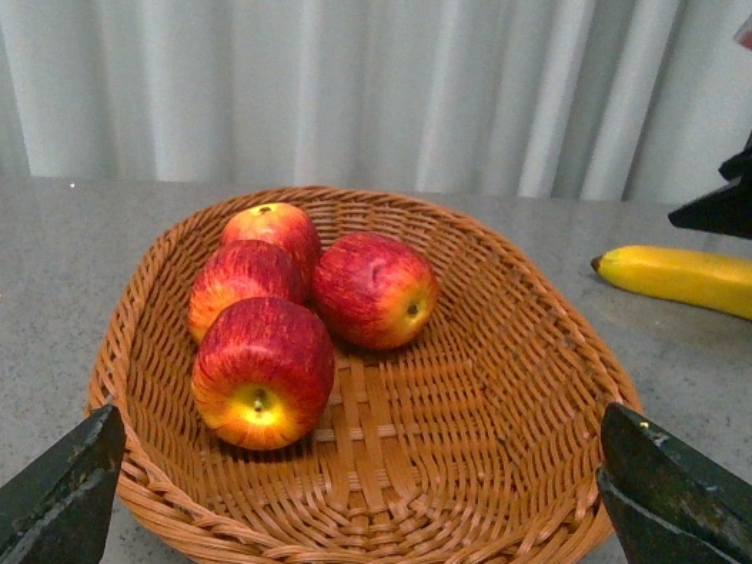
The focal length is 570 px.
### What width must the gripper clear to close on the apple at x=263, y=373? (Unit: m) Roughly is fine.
0.06 m

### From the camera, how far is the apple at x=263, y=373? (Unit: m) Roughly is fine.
0.24 m

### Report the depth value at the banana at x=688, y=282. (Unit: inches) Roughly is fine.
17 in

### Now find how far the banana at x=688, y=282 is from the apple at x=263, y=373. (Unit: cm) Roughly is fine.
37 cm

